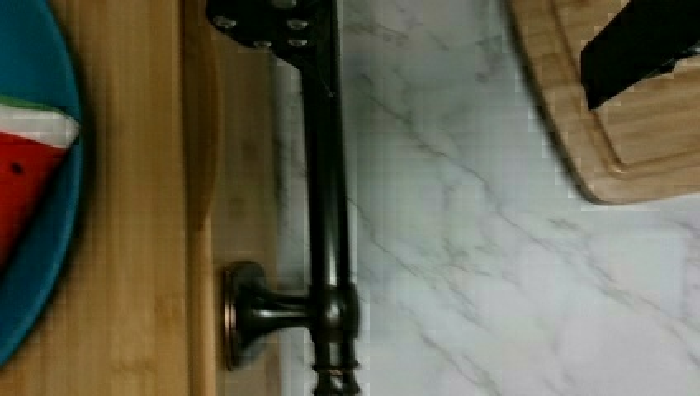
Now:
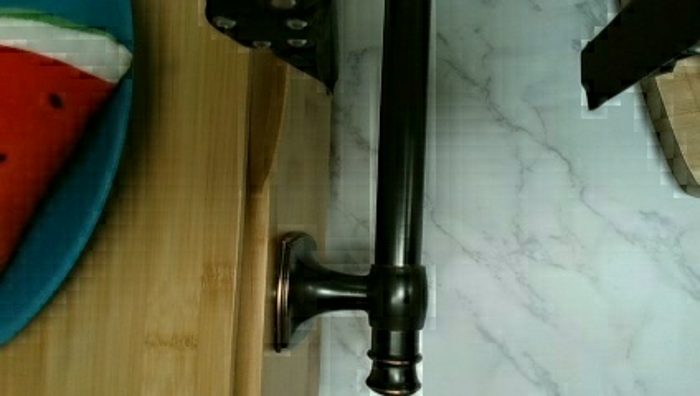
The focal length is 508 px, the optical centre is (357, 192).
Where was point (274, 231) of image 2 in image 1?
[219, 263]
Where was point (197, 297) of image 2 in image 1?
[151, 327]
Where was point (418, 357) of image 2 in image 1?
[354, 364]
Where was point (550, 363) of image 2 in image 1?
[485, 361]
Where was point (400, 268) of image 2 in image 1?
[333, 287]
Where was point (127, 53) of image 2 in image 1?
[75, 123]
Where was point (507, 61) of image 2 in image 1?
[426, 96]
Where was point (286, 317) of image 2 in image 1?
[235, 338]
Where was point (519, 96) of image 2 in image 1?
[439, 125]
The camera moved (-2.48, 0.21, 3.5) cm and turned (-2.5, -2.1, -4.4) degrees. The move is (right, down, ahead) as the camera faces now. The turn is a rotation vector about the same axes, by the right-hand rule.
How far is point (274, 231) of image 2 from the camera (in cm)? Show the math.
In image 1: (219, 263)
Lens distortion: small
With the camera's turn undone = (219, 263) rotated by (2.5, 2.1, 4.4) degrees = (235, 230)
Parallax in x = 235 − 274 = -39 px
Pixels from centre = 235 − 357 = -122 px
Depth = (focal length × move right − pixels from centre × move ahead) ÷ parallax = (508 × (-2.48) − (-122) × 3.5) ÷ (-39) = (-1259.84 − (-427)) ÷ (-39) = -832.84 ÷ (-39) = 21.4 cm
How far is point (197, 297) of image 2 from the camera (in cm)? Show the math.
In image 1: (151, 327)
Lens distortion: small
With the camera's turn undone = (151, 327) rotated by (2.5, 2.1, 4.4) degrees = (166, 287)
Parallax in x = 166 − 197 = -31 px
Pixels from centre = 166 − 357 = -191 px
Depth = (focal length × move right − pixels from centre × move ahead) ÷ parallax = (508 × (-2.48) − (-191) × 3.5) ÷ (-31) = (-1259.84 − (-668.5)) ÷ (-31) = -591.34 ÷ (-31) = 19.1 cm
